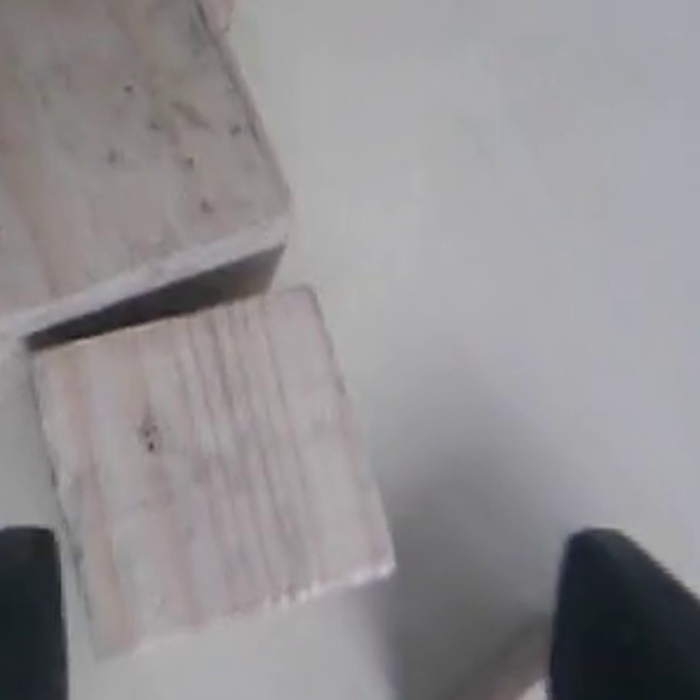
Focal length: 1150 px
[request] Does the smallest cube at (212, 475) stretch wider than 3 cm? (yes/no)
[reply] Yes.
